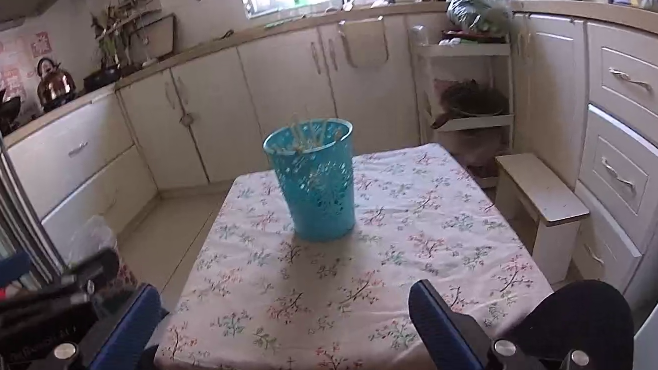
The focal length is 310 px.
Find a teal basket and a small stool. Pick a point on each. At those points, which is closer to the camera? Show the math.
Teal basket: at (316, 180), depth ≈ 40.5 cm
Small stool: at (527, 184), depth ≈ 68.1 cm
Compare the depths: 40.5 < 68.1
Closer: teal basket
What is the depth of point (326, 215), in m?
0.441
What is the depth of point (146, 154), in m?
1.615
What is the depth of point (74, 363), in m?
0.060
